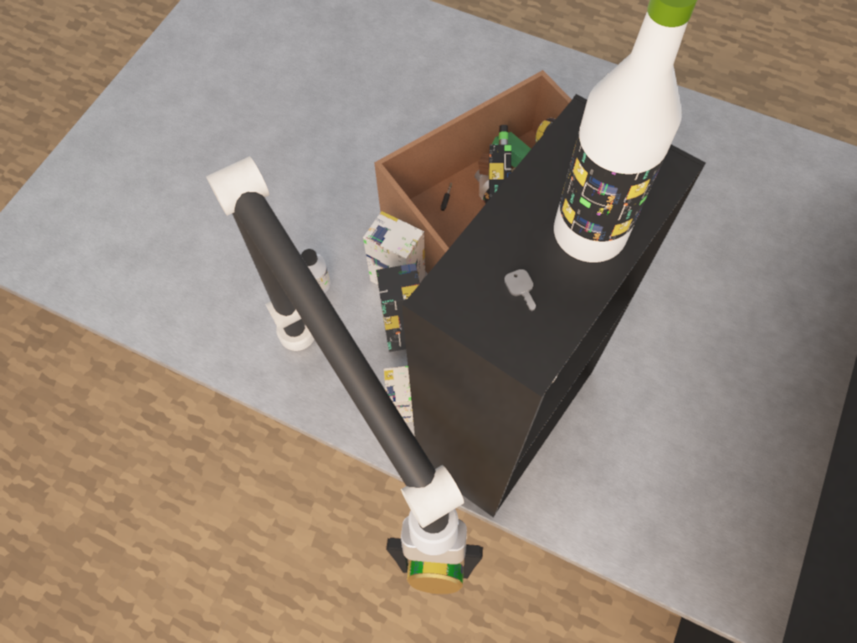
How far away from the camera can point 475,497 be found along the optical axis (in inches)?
48.69

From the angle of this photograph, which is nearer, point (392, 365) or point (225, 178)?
point (225, 178)

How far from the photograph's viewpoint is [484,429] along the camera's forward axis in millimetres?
890

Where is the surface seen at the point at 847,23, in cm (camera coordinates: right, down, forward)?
(146.3, -104.2, 257.2)

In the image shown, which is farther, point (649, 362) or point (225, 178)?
point (649, 362)

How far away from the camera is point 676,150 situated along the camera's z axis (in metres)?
0.806

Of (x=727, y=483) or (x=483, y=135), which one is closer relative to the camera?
(x=727, y=483)

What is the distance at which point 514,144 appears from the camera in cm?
149.8

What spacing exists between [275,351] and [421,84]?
71.1cm

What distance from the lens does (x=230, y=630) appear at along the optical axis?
1.773m

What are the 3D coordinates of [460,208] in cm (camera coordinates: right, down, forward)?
(6.7, -23.5, 153.6)

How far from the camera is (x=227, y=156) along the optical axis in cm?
160.2

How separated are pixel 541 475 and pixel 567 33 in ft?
5.950

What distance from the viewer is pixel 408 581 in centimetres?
111.8

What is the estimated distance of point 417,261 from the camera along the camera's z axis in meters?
1.374

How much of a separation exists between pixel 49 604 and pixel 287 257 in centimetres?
141.2

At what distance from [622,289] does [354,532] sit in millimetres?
1082
